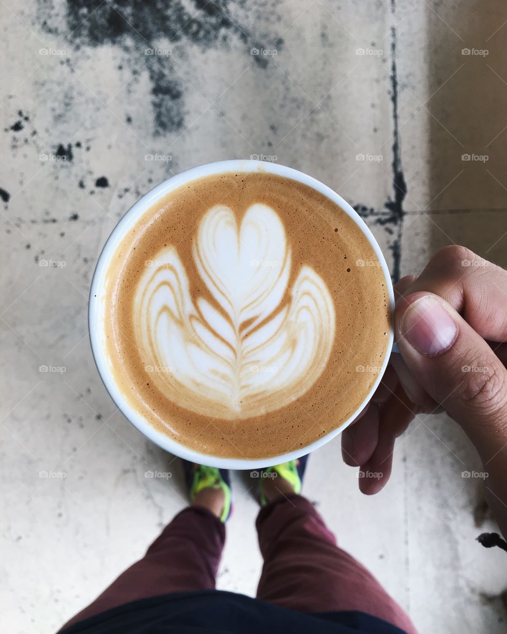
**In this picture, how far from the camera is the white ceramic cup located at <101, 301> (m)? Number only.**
0.221

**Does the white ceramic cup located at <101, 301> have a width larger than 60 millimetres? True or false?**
True

